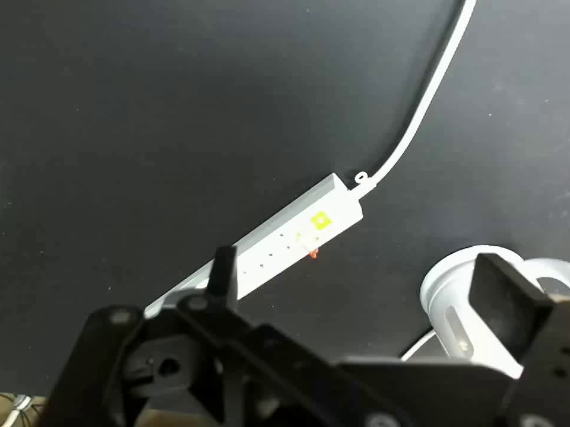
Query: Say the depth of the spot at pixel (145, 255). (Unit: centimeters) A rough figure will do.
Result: 56
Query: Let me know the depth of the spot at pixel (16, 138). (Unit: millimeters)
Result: 469
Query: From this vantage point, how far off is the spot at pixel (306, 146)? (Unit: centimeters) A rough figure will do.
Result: 48
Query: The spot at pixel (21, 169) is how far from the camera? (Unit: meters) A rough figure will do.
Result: 0.49
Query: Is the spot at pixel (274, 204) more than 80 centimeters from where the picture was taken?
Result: no
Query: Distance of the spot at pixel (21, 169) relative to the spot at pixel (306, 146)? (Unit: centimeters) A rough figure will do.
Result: 32
